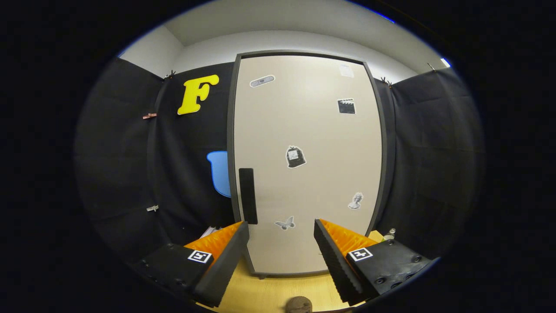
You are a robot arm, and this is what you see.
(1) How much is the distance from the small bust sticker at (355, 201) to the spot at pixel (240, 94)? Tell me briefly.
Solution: Around 404 mm, point to point.
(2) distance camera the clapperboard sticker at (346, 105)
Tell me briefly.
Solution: Looks like 281 mm.
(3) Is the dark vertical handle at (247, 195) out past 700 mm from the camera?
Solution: no
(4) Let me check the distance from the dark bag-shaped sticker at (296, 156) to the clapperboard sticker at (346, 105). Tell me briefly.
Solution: I'd say 183 mm.
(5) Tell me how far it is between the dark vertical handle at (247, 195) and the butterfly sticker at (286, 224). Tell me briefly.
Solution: About 124 mm apart.
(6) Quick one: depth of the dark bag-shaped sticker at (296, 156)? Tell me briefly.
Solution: It's roughly 299 mm from the lens.
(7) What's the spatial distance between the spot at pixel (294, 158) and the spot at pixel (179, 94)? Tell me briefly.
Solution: Looks like 965 mm.
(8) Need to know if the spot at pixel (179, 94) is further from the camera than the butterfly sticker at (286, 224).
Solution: yes
